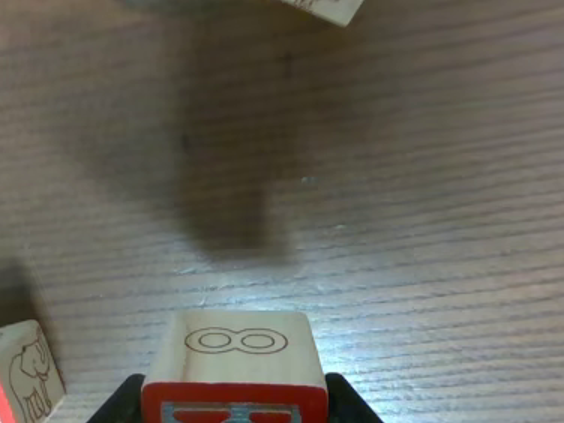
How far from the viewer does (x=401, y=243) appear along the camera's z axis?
15.2 cm

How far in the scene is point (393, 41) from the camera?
14.4 centimetres

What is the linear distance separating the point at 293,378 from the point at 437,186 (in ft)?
0.307

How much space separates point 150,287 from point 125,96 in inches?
2.33

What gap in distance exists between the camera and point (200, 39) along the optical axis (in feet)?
0.464

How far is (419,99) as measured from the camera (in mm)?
147

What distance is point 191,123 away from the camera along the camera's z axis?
0.475ft

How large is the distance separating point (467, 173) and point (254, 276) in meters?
0.070

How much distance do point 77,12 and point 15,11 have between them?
1.9 centimetres

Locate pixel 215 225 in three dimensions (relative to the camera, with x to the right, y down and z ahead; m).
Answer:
(-0.021, 0.004, 0.149)

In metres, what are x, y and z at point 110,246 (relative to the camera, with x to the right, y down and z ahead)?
(-0.054, 0.011, 0.149)

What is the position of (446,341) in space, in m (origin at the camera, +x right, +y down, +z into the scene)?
(0.051, 0.041, 0.157)

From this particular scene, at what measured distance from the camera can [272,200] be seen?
149 millimetres

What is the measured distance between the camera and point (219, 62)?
0.467 feet

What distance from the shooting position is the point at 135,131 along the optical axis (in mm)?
145

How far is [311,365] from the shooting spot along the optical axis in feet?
0.258

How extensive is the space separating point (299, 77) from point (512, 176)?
0.069m
